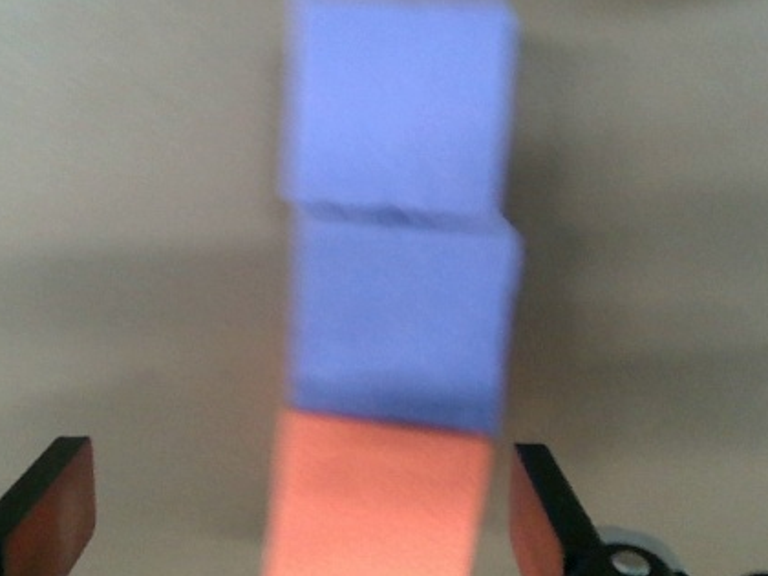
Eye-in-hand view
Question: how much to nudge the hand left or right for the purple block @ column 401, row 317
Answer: Right 2.6 cm.

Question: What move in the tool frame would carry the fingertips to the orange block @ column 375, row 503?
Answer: Right 1.9 cm; down 3.1 cm; forward 4.7 cm.

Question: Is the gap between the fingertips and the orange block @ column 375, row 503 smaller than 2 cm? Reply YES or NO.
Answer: NO.

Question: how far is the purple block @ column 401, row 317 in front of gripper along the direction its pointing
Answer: 4.2 cm.

